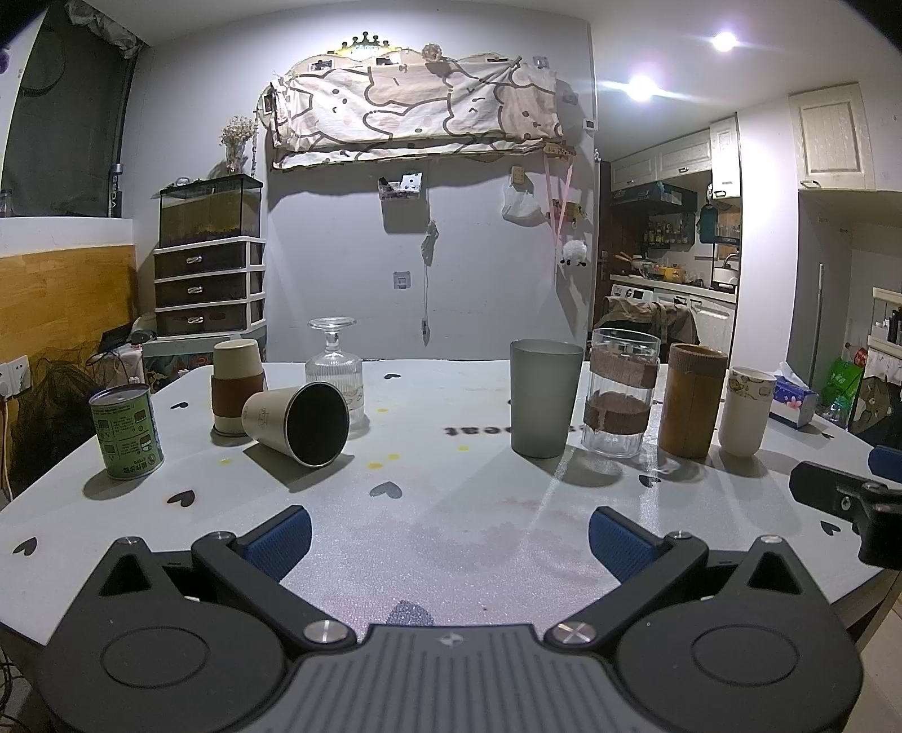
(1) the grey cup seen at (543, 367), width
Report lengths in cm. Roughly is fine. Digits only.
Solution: 6
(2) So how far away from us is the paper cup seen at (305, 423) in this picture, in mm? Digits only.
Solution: 409
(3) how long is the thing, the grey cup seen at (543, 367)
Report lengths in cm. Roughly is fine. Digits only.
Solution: 12
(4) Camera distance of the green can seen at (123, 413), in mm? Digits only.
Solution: 319
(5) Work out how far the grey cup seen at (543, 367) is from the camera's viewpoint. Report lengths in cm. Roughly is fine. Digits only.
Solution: 39
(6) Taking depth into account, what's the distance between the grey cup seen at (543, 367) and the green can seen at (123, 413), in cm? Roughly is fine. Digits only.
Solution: 41
